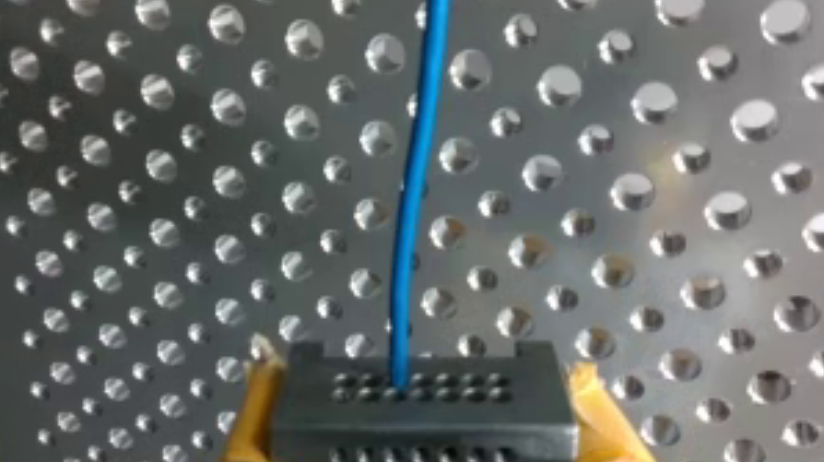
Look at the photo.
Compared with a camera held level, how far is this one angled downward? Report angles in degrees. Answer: 60
